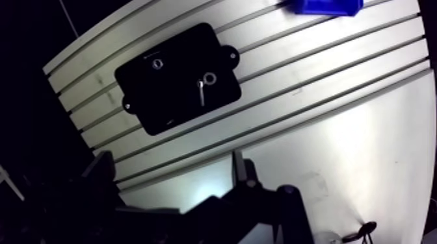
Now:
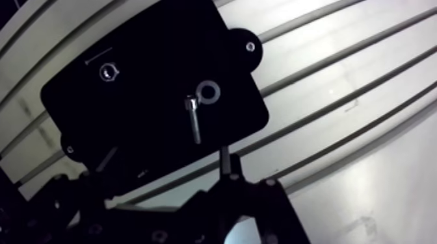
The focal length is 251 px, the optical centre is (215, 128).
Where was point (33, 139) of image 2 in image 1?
[101, 100]
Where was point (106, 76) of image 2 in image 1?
[156, 66]
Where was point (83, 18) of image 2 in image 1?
[143, 33]
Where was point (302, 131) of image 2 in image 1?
[264, 104]
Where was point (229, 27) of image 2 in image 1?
[221, 45]
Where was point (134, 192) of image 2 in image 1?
[163, 135]
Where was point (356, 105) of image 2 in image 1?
[300, 92]
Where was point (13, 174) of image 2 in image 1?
[79, 123]
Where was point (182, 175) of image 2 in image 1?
[192, 125]
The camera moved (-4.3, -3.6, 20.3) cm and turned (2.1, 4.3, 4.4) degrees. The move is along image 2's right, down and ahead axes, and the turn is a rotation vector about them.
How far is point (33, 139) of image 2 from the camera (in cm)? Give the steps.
Match in image 1: (101, 100)
Lens distortion: too large to triangulate
Depth by eye ≈ 25.2 cm
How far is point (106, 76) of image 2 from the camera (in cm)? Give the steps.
Match in image 1: (156, 66)
Lens distortion: too large to triangulate
Depth by eye ≈ 21.9 cm
